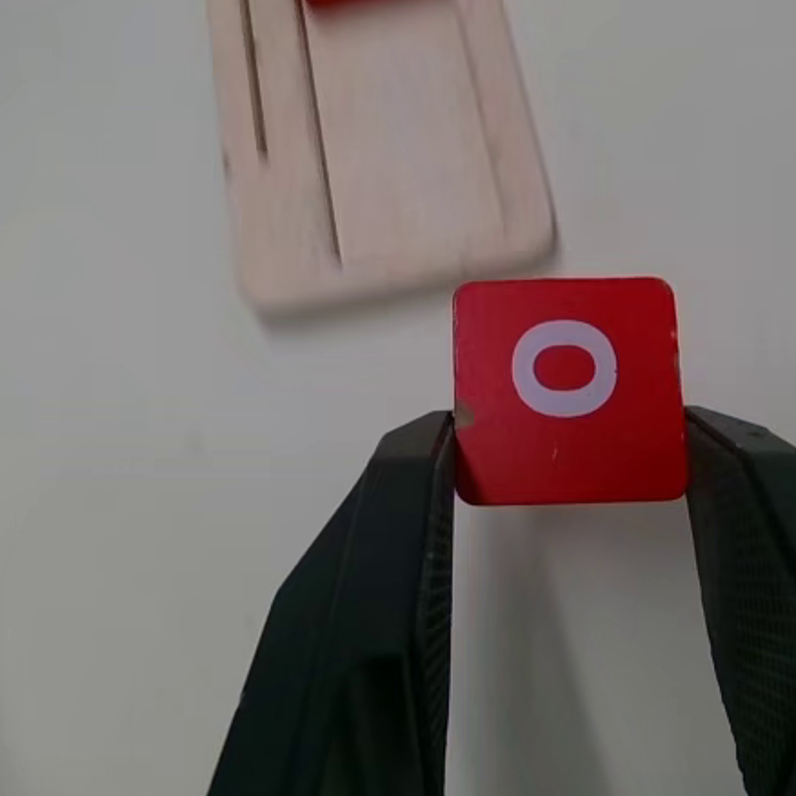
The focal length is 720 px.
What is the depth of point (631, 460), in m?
0.091
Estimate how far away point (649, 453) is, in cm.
9.2
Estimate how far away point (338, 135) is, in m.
0.155
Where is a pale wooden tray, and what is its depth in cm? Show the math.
Pixel: (384, 171)
Edges: (222, 124), (522, 88)
Size in pixels = sqrt((522 - 222)**2 + (124 - 88)**2) = 302 px
Actual size ~ 6.5 cm
Distance = focal length * actual size / size in pixels = 720 * 6.5 / 302 = 15.5 cm
